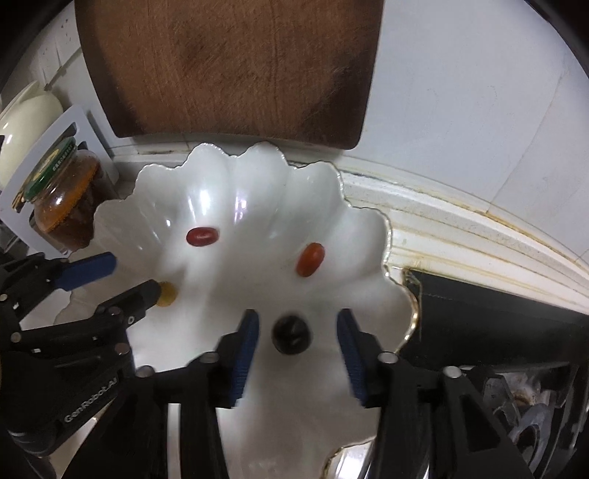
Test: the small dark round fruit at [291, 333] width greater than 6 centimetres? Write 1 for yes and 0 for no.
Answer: 0
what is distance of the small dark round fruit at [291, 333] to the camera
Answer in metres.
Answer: In this image, the depth of the small dark round fruit at [291, 333] is roughly 0.161 metres.
